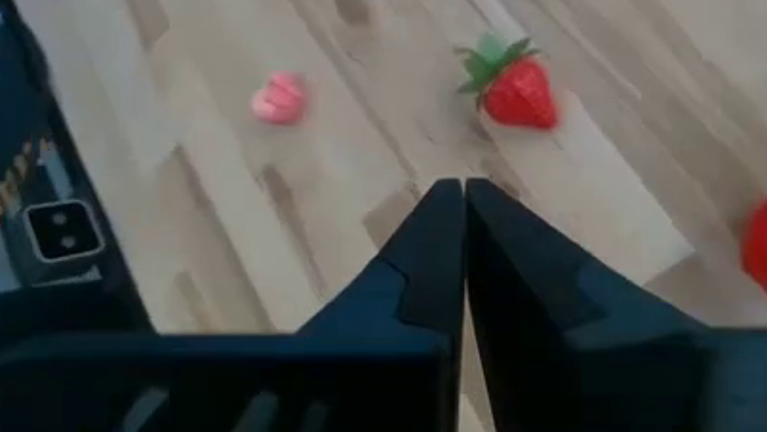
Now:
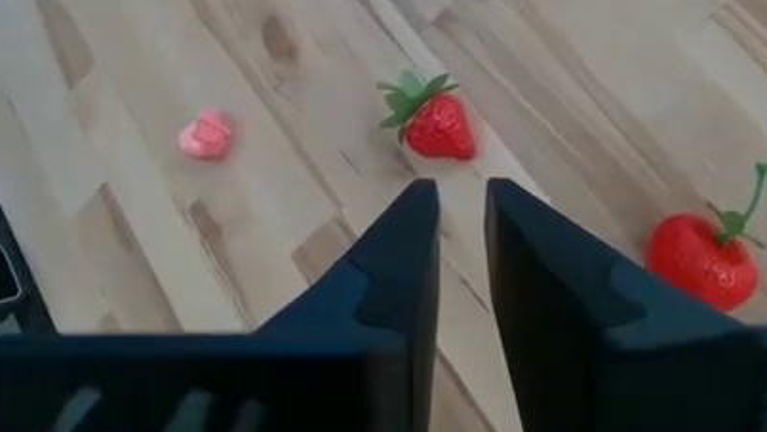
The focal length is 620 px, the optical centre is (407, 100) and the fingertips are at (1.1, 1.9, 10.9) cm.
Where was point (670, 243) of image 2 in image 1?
out of view
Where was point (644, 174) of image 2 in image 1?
[743, 148]
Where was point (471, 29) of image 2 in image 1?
out of view
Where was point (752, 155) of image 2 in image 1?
out of view
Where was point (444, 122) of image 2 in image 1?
[525, 89]
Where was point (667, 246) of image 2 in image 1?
out of view
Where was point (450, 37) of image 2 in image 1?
out of view
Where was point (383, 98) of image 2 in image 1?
[460, 62]
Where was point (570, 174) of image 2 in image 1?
[659, 146]
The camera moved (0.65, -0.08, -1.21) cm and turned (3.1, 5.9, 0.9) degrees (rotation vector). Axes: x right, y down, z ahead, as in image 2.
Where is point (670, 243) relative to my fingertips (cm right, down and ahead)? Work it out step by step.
Match in image 1: out of view, so can't triangulate
Depth ≈ 24.5 cm
Right of the camera = (x - centre x) × depth / focal length = (670 - 407) × 24.5 / 620 = 10.4 cm
Down from the camera = (y - centre y) × depth / focal length = (243 - 100) × 24.5 / 620 = 5.7 cm
From the fingertips = (right, down, depth) - fingertips = (10.4, 5.7, 24.5) - (1.1, 1.9, 10.9) = (9.3, 3.8, 13.6) cm
Between the fingers? no
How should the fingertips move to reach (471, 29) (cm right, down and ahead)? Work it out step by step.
Match in image 1: out of view, so can't triangulate
Depth ≈ 31.2 cm
Right of the camera = (x - centre x) × depth / focal length = (471 - 407) × 31.2 / 620 = 3.2 cm
Down from the camera = (y - centre y) × depth / focal length = (29 - 100) × 31.2 / 620 = -3.6 cm
From the fingertips = (right, down, depth) - fingertips = (3.2, -3.6, 31.2) - (1.1, 1.9, 10.9) = (2.1, -5.5, 20.3) cm
Between the fingers? no
